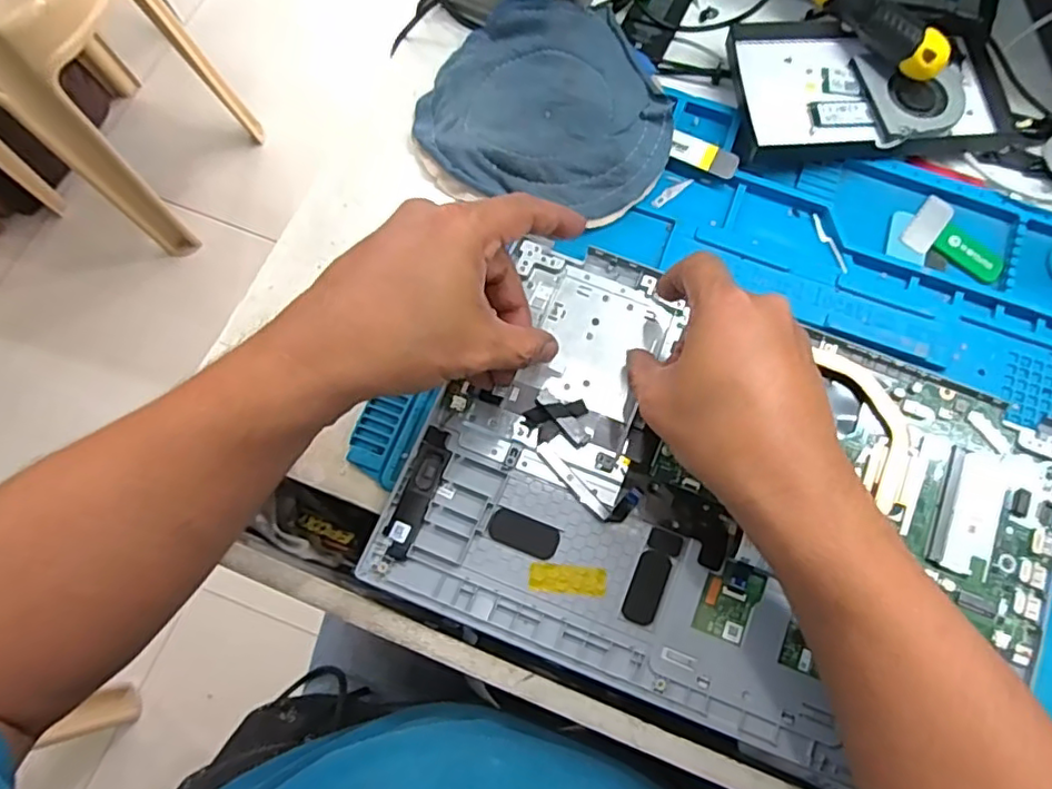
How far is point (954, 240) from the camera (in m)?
0.428
